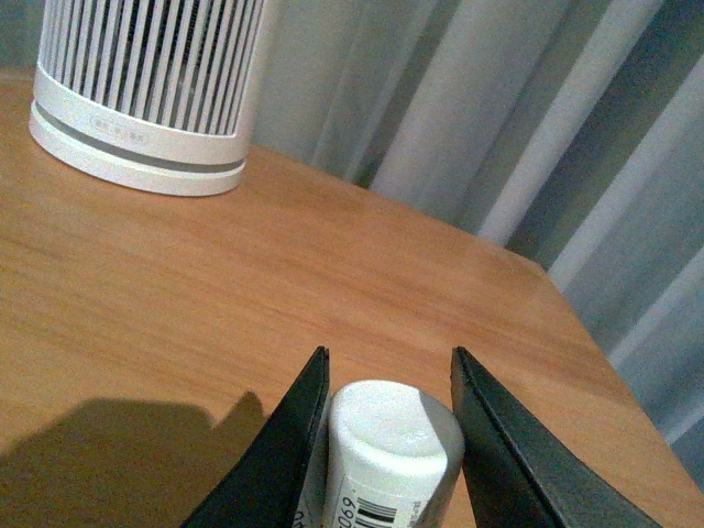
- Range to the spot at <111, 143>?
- Roughly 24.0 centimeters
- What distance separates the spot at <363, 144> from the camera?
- Roughly 48.2 centimeters
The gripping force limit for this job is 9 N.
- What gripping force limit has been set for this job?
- 9 N
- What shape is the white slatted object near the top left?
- It is an upright cylinder with a rounded base.
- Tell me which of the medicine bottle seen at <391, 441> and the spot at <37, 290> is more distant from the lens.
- The spot at <37, 290>
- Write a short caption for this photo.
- A gripper's two dark fingers close around a white-topped object above a wooden table.
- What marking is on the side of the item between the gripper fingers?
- A black barcode with digits
